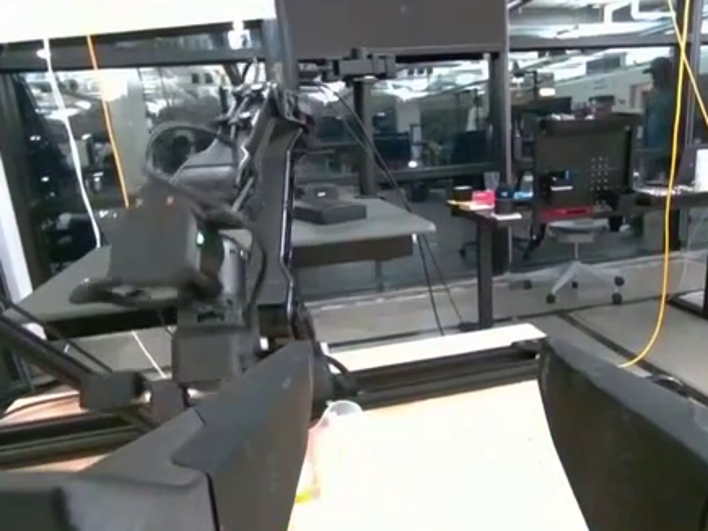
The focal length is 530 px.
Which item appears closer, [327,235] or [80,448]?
[80,448]

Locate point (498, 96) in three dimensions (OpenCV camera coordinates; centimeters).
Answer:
(97.3, -112.8, 347.3)

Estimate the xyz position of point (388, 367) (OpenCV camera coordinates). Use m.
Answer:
(0.047, 0.136, 0.702)

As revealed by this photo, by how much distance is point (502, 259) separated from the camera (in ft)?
11.86

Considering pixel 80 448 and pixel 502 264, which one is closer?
pixel 80 448

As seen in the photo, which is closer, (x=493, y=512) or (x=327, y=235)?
(x=493, y=512)

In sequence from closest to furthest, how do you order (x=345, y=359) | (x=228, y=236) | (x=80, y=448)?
(x=228, y=236) → (x=80, y=448) → (x=345, y=359)

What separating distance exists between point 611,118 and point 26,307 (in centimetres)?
222.7

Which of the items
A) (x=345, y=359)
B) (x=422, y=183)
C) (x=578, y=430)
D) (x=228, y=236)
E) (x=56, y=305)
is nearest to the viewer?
(x=578, y=430)

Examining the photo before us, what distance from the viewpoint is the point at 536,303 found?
3413mm

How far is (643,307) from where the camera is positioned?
322.6cm

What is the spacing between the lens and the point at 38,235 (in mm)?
3355

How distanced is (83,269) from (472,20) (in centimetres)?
293.8

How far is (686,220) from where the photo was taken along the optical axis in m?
3.55

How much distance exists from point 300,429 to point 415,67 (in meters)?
3.67

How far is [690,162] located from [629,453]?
3.10 metres

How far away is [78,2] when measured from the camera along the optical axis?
3.03 metres

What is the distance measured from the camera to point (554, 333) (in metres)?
2.96

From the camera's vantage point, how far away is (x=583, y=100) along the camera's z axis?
3592 millimetres

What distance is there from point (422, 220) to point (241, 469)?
103.4 centimetres

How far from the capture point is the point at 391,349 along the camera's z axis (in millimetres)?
777

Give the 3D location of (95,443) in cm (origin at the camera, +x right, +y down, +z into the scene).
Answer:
(-28.0, 19.3, 58.2)

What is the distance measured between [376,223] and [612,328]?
7.944 feet
